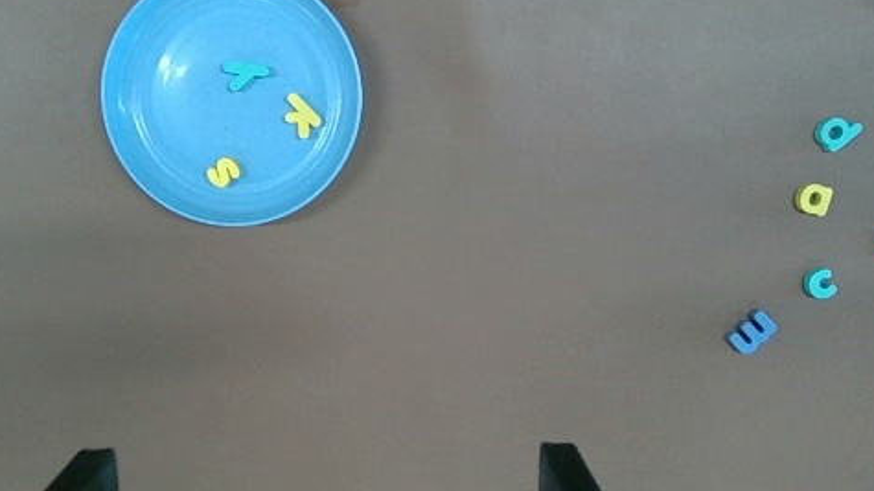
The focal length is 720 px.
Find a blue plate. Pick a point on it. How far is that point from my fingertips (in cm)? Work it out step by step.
Where the fingertips would meet: pixel (332, 459), depth ≈ 16.4 cm
Blue plate: pixel (230, 72), depth ≈ 55.5 cm
Forward = object depth - fingertip depth = 55.5 - 16.4 = 39.1 cm
Right of the fingertips ≈ -10.4 cm
Down from the fingertips ≈ -15.4 cm
Total distance = √(forward² + right² + down²) = √(39.1² + (-10.4)² + (-15.4)²) = 43.3 cm
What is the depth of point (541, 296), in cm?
59.1
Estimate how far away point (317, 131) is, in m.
0.562
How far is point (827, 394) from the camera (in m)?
0.607
